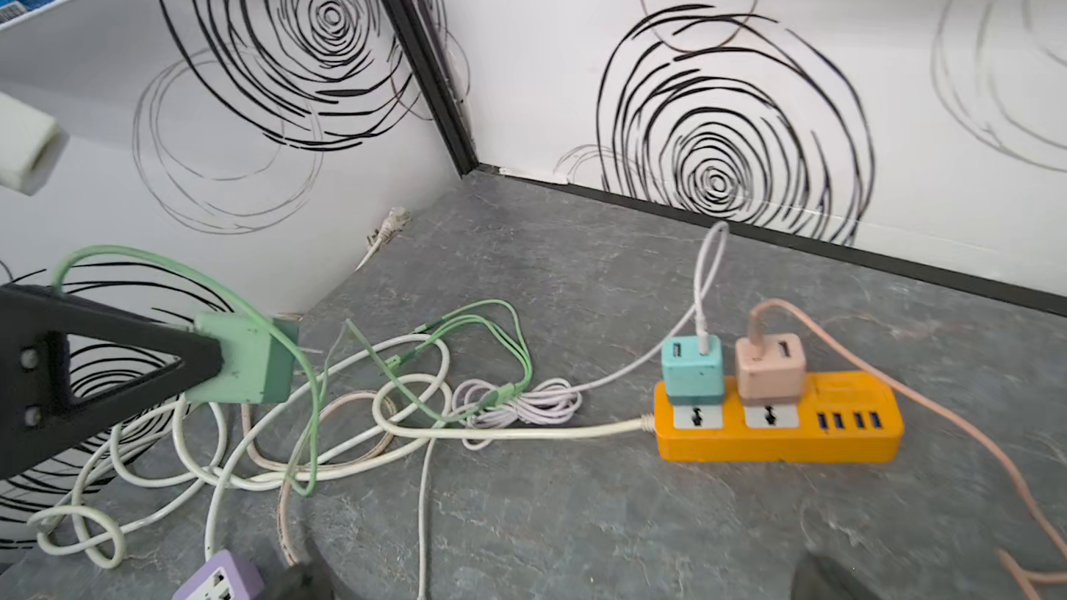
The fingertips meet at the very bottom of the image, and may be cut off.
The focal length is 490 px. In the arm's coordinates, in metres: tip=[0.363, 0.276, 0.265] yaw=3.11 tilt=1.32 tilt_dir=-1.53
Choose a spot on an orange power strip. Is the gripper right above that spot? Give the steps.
Orange power strip: at (848, 420)
Going straight down, the gripper lands: below the image
Error right in the image ≈ 0.142 m
Error up in the image ≈ 0.155 m
Image right, in the arm's axes = (cos(yaw), sin(yaw)) = (cos(3.11), sin(3.11)) = (-1.000, 0.032)
Image up, in the arm's axes = (-sin(yaw), cos(yaw)) = (-0.032, -1.000)
Move = error right * image right + error up * image up = 0.142 * (-1.000, 0.032) + 0.155 * (-0.032, -1.000) = (-0.147, -0.150) m
New position = tip + move = (0.363, 0.276) + (-0.147, -0.150) = (0.216, 0.126) m
Length of the move = sqrt((-0.147)^2 + (-0.150)^2) = 0.210 m
Lined up (within 0.02 m)? 0.210 >= 0.02, so no
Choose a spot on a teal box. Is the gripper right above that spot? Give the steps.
Teal box: at (691, 371)
Going straight down, the gripper lands: below the image
Error right in the image ≈ 0.047 m
Error up in the image ≈ 0.183 m
Image right, in the arm's axes = (cos(yaw), sin(yaw)) = (cos(3.11), sin(3.11)) = (-1.000, 0.032)
Image up, in the arm's axes = (-sin(yaw), cos(yaw)) = (-0.032, -1.000)
Move = error right * image right + error up * image up = 0.047 * (-1.000, 0.032) + 0.183 * (-0.032, -1.000) = (-0.053, -0.181) m
New position = tip + move = (0.363, 0.276) + (-0.053, -0.181) = (0.310, 0.095) m
Length of the move = sqrt((-0.053)^2 + (-0.181)^2) = 0.189 m
Lined up (within 0.02 m)? 0.189 >= 0.02, so no
